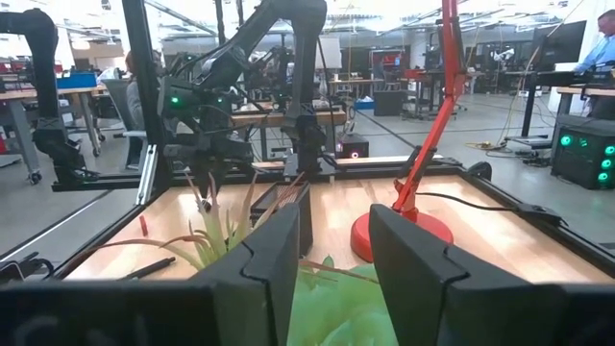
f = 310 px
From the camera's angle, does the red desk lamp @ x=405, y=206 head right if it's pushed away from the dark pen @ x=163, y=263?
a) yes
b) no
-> a) yes
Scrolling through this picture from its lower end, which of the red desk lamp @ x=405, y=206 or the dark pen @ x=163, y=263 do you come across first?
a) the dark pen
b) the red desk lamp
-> a) the dark pen
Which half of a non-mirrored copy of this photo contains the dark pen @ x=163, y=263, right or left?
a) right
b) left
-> b) left
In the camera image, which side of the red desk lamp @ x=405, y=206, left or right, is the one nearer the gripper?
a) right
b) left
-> b) left
